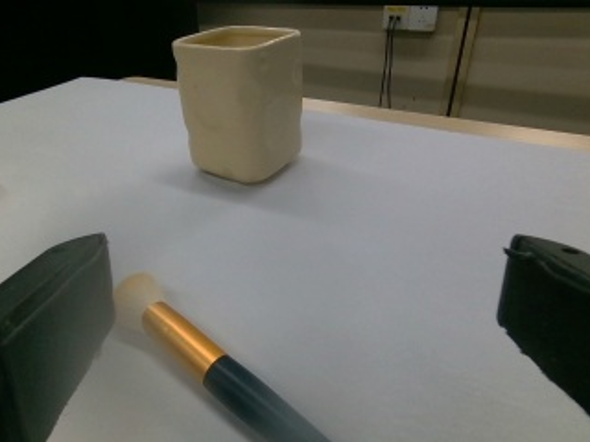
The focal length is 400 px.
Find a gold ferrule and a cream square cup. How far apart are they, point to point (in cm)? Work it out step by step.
Gold ferrule: pixel (166, 326), depth ≈ 18.7 cm
Cream square cup: pixel (238, 59), depth ≈ 27.0 cm
Difference across the image ≈ 16.0 cm
Depth difference = 27.0 - 18.7 = 8.3 cm
Total distance = √(difference across the image² + depth difference²) = √(16.0² + 8.3²) = 18.0 cm
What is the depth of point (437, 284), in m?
0.224
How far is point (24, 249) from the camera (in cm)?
27.5
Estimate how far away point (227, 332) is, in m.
0.205
